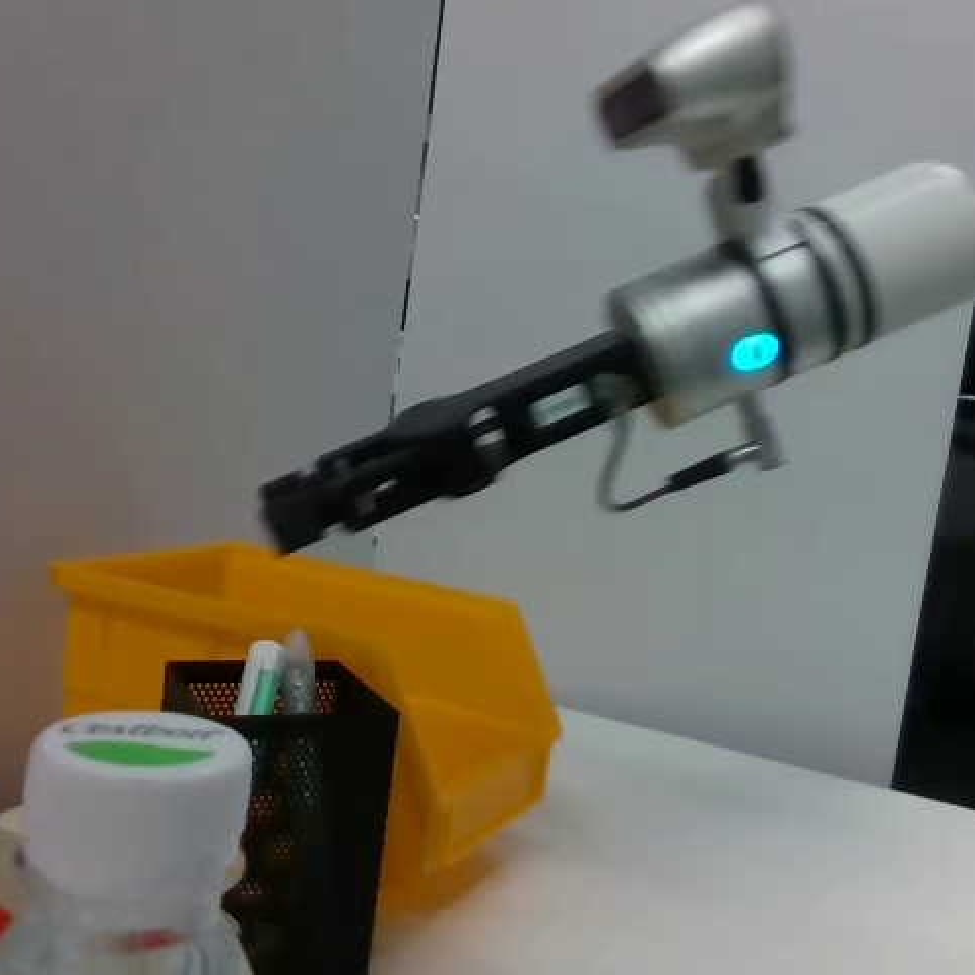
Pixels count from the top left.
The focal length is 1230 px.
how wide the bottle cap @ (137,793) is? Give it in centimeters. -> 3.0
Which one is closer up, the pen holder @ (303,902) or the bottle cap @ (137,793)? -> bottle cap
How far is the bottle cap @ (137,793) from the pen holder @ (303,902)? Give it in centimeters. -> 29.6
